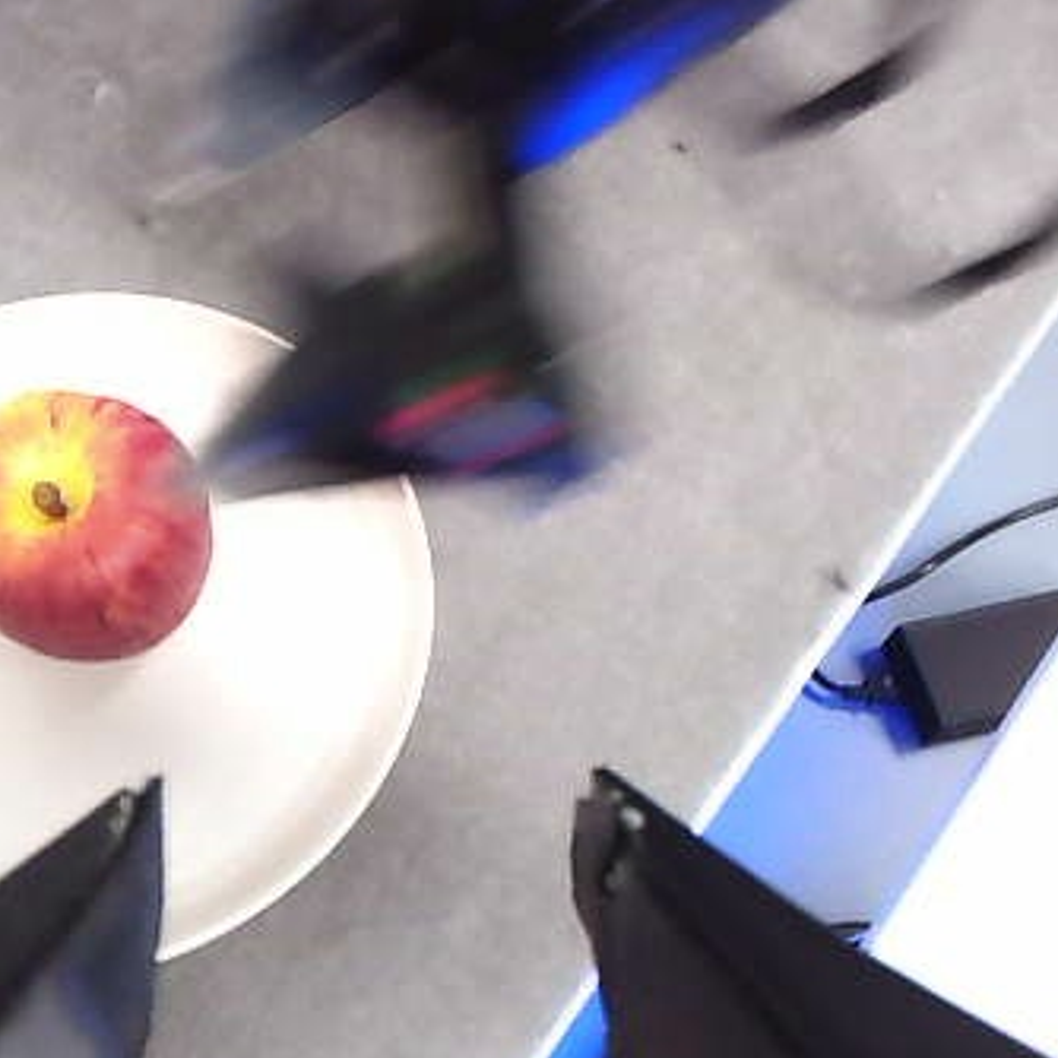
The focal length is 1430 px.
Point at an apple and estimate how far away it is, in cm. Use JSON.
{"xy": [77, 543], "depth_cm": 34.6}
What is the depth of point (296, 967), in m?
0.373
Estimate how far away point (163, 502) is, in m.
0.360
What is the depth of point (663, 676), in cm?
40.1
